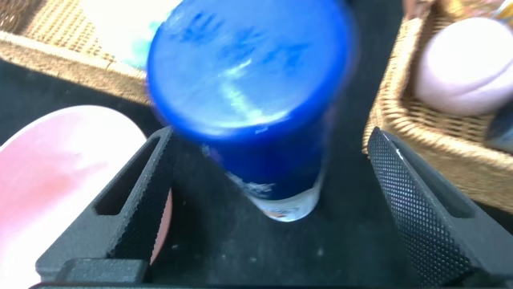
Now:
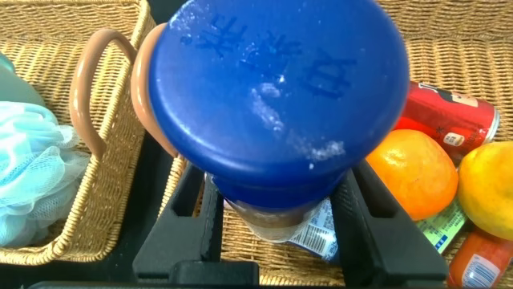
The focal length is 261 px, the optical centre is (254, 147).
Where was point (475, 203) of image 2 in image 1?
out of view
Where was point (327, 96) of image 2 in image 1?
moved
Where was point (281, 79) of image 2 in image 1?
moved
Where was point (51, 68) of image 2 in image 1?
out of view
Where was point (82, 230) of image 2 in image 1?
hidden
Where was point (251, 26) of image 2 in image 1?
moved
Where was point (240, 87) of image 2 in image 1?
moved
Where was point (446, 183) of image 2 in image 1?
out of view
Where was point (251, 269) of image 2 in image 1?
on the gripper
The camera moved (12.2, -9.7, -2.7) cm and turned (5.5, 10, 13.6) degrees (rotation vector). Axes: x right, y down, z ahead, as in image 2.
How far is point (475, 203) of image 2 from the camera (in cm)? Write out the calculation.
Match in image 1: out of view, so can't triangulate
Estimated depth ≈ 18.9 cm
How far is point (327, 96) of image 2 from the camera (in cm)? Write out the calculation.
Match in image 1: it moved, so can't triangulate
Estimated depth ≈ 5.1 cm
